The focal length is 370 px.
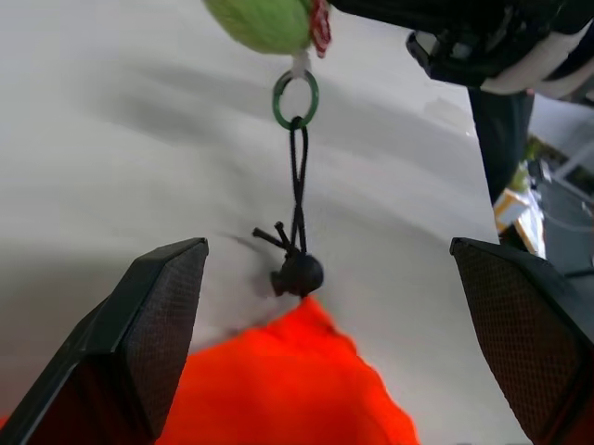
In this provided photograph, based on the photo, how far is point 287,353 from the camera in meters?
0.131

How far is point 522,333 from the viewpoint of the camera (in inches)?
2.85

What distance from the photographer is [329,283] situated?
0.160 metres

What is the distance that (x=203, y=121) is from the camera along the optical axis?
0.666ft

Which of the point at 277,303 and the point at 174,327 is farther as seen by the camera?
the point at 277,303

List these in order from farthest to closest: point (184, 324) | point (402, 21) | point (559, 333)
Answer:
1. point (402, 21)
2. point (184, 324)
3. point (559, 333)

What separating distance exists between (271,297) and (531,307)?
9.6 centimetres

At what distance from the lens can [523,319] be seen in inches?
2.82

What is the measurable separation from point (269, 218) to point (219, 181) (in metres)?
0.031

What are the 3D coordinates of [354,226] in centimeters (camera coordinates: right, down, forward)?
(3.0, 0.1, 19.3)

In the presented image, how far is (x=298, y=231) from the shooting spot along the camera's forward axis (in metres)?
0.173

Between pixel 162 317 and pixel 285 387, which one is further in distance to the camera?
pixel 285 387

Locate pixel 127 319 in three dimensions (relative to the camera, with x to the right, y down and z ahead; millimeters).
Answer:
(-29, 16, 62)

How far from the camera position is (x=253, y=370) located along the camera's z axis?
0.399 feet

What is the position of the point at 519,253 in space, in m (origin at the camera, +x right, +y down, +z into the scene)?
(0.049, 0.006, 0.081)

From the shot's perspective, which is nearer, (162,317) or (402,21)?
(162,317)

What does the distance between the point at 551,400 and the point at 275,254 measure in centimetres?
11.3

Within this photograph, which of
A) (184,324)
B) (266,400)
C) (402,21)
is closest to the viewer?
(184,324)

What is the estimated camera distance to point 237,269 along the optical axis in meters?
0.148

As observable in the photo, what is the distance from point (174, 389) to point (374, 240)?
13.5cm

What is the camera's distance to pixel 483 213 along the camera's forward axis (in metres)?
0.261

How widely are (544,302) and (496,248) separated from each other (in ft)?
0.075

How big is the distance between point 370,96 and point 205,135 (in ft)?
0.568
